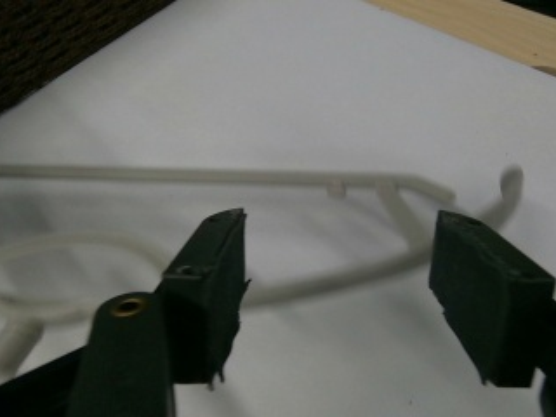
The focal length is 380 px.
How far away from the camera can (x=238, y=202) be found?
250 millimetres

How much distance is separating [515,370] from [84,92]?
0.357 m

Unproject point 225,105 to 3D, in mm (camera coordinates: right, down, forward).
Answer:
(-41, -81, 299)

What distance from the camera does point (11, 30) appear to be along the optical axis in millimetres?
303

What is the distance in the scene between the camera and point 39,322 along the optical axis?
9.07 inches

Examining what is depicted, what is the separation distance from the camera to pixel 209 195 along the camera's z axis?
25.7cm

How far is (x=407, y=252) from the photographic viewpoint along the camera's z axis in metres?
0.216

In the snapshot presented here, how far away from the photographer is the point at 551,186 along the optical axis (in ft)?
0.728

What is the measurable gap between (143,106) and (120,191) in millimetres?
81

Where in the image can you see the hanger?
(197, 174)

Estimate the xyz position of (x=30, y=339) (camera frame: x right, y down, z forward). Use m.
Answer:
(-0.142, 0.076, 0.226)

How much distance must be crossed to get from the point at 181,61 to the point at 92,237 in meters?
0.171

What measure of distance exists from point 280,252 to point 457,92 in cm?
17.8

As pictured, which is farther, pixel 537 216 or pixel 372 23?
pixel 372 23

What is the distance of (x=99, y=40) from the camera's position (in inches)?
13.92

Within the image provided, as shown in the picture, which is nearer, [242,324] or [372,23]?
[242,324]

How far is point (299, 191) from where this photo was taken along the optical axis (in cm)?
24.8

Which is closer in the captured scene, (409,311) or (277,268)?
(409,311)
